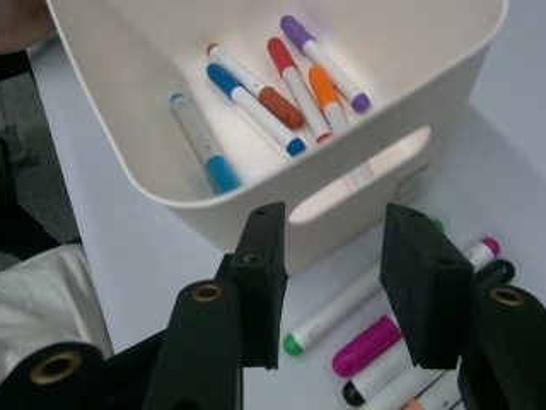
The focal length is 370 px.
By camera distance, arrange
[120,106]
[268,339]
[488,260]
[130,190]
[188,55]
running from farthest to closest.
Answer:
[188,55] → [130,190] → [488,260] → [120,106] → [268,339]

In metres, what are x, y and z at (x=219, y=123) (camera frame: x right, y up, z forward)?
(-0.047, 0.072, 0.332)

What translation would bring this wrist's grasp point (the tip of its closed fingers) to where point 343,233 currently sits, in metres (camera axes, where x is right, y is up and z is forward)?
(0.030, -0.012, 0.131)

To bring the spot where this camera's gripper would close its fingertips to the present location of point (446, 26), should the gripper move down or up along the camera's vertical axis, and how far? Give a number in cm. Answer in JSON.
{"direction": "up", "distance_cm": 10.5}

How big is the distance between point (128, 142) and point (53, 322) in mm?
289

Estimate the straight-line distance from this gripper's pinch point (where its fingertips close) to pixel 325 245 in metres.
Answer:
0.135

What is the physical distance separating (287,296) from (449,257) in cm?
20.1

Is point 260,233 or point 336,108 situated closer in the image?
point 260,233

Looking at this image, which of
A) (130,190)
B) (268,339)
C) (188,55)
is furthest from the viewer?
(188,55)

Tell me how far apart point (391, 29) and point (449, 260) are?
235 millimetres

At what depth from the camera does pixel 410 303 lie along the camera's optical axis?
0.080m

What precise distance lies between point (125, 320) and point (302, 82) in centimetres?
23.6

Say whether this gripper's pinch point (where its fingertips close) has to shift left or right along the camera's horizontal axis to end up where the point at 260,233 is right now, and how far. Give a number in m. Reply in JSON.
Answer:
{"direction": "left", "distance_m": 0.019}

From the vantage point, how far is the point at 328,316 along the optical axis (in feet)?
0.787

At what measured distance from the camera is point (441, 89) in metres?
0.148

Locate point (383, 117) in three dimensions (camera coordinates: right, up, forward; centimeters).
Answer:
(4.3, 3.4, 14.1)

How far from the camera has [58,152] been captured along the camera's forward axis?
367 mm

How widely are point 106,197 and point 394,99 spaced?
27.6cm

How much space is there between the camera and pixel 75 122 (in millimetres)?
380

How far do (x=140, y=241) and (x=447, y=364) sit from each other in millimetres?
274

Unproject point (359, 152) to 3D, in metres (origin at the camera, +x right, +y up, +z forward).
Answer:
(0.037, 0.022, 0.155)

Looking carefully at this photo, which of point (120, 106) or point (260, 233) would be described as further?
point (120, 106)

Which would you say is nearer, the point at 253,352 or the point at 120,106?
the point at 253,352

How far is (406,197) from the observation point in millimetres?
250

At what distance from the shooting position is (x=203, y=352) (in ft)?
0.182

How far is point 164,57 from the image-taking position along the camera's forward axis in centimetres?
35.3

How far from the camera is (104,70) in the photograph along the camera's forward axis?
0.228 m
